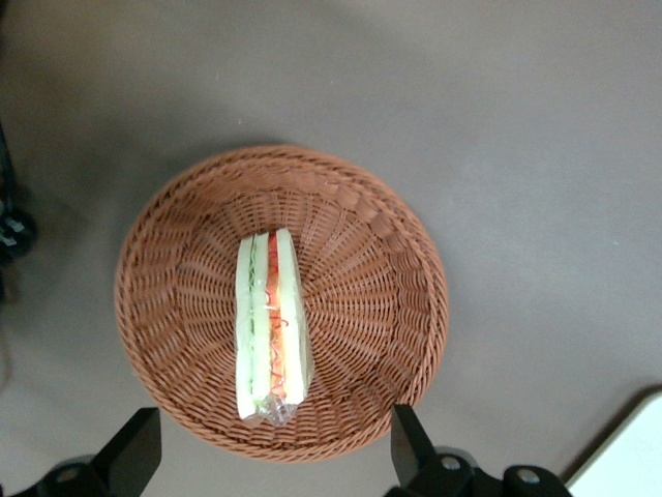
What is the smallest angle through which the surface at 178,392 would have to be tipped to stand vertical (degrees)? 34 deg
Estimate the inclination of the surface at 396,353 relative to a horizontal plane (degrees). 64 deg
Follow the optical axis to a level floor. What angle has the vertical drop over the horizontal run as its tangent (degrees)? 78 deg
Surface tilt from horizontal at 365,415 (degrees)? 60 deg
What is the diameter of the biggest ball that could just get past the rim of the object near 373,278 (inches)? 10.9 inches
